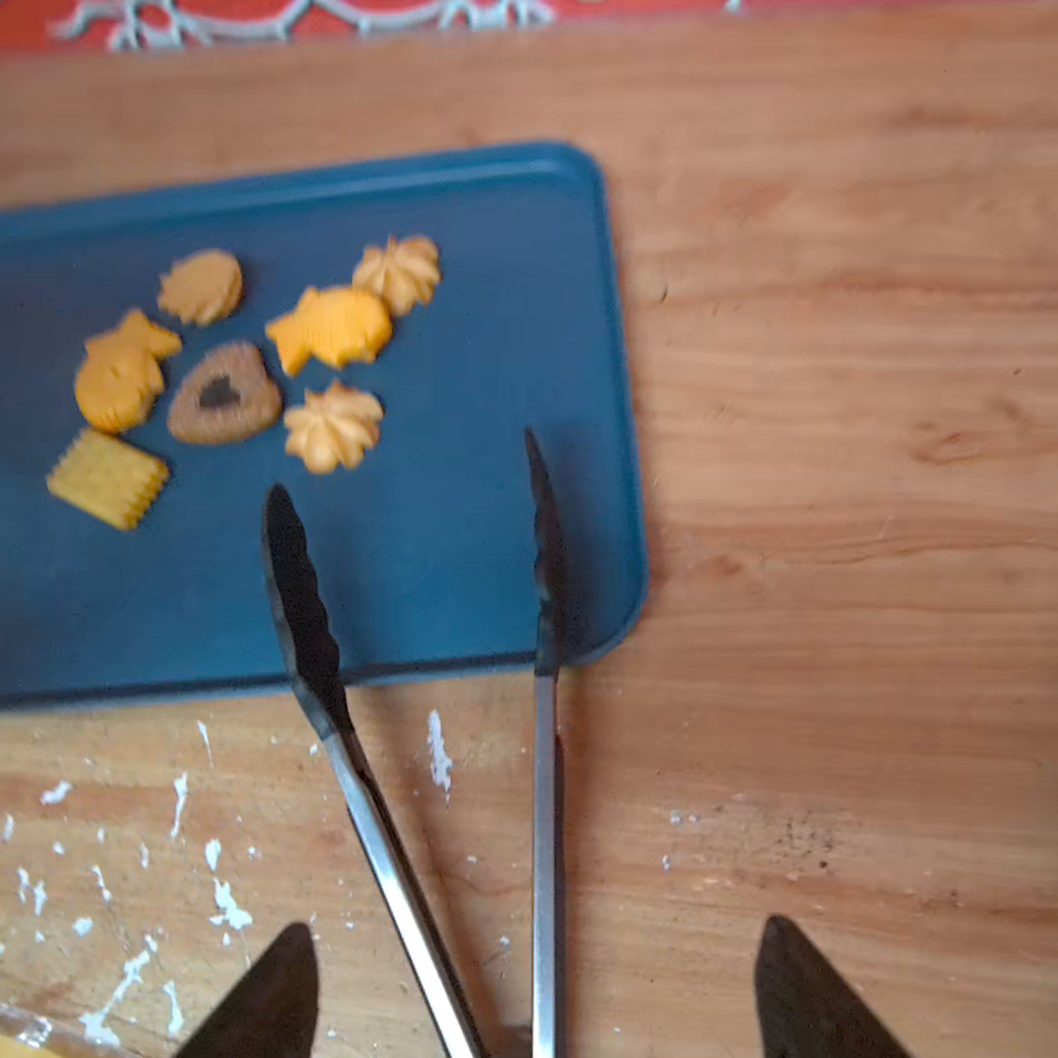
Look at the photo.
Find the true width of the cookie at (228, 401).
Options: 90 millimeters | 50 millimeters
50 millimeters
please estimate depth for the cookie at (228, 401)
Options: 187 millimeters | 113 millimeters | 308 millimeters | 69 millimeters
308 millimeters
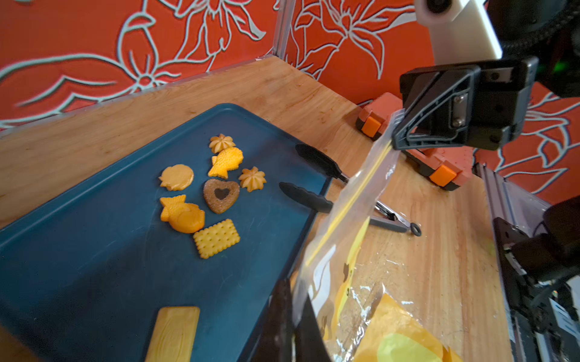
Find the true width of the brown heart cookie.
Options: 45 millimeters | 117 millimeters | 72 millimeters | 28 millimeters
45 millimeters
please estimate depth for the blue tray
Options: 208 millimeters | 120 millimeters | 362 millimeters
208 millimeters
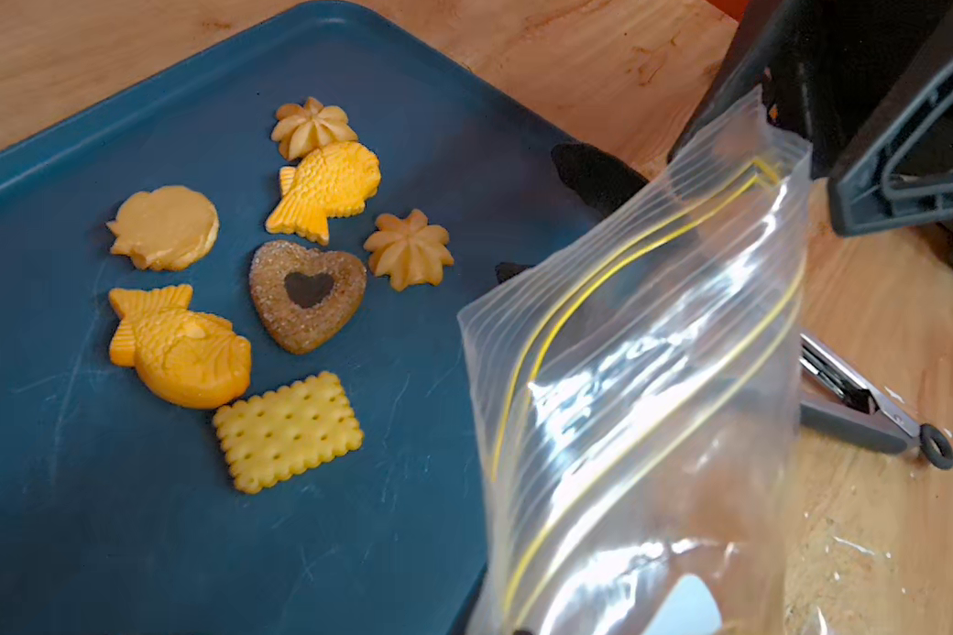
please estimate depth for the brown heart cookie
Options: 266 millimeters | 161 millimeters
266 millimeters
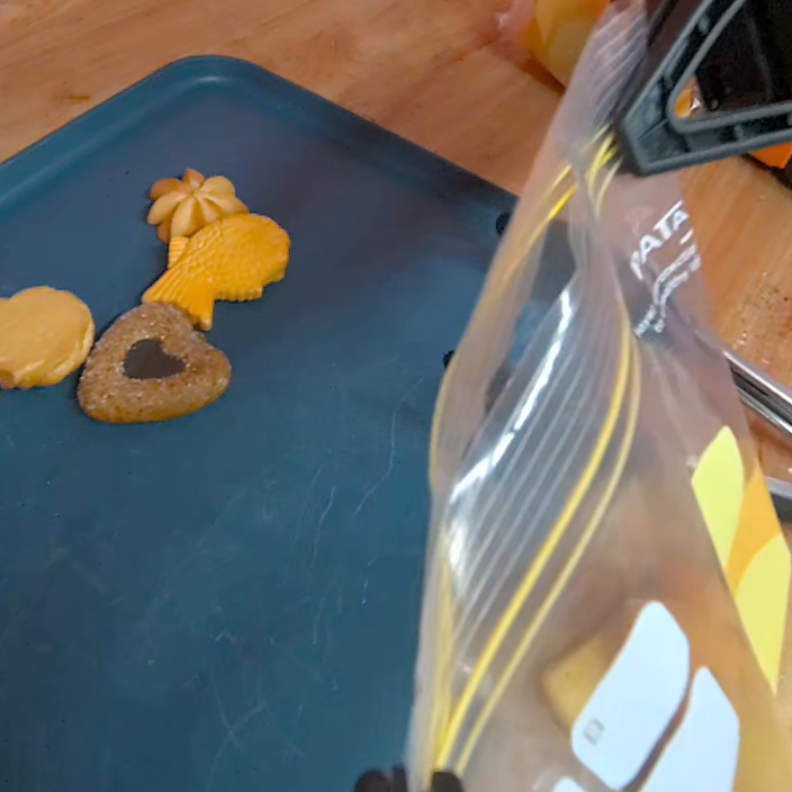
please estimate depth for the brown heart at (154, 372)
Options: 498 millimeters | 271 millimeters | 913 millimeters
271 millimeters
